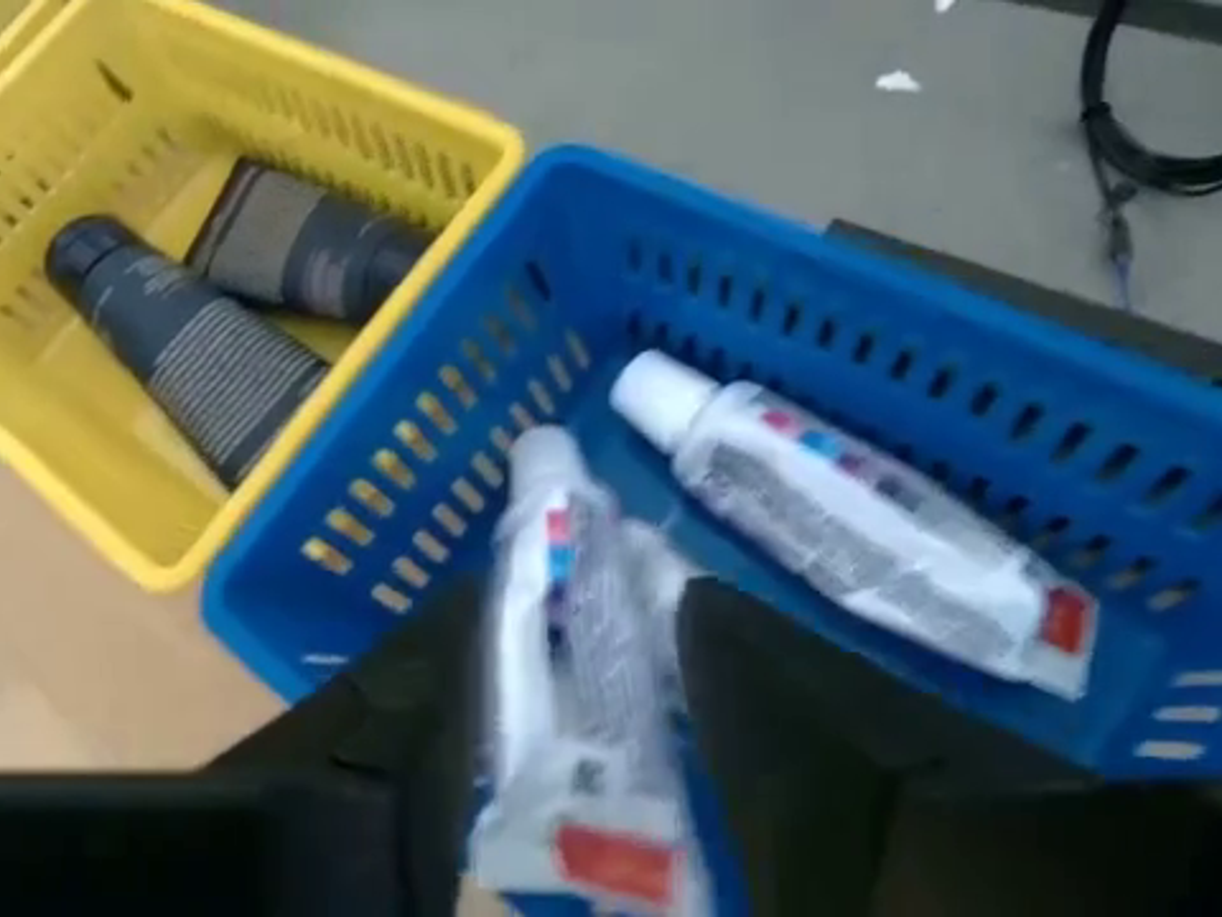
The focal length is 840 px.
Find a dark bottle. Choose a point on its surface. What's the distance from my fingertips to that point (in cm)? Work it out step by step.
Where the fingertips would meet: at (577, 608), depth ≈ 10.9 cm
Dark bottle: at (299, 250), depth ≈ 21.6 cm
Forward = object depth − fingertip depth = 21.6 − 10.9 = 10.7 cm
Right of the fingertips ≈ -6.1 cm
Down from the fingertips ≈ -7.4 cm
Straight-line distance = √(forward² + right² + down²) = √(10.7² + (-6.1)² + (-7.4)²) = 14.4 cm
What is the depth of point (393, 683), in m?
0.07
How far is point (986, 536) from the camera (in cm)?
15.4
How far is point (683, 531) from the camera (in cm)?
18.9
